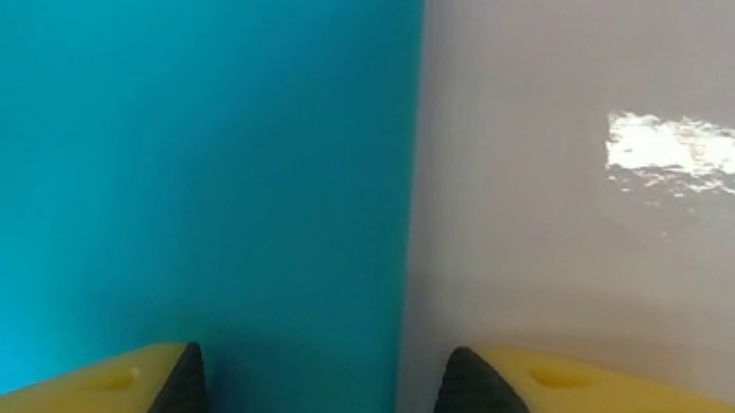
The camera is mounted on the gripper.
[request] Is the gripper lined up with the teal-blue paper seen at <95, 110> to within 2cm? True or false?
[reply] false
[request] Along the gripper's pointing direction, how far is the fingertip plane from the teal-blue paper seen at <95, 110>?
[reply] Around 1.6cm to go.
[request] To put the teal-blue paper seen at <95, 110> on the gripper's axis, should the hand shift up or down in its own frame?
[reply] It's up.
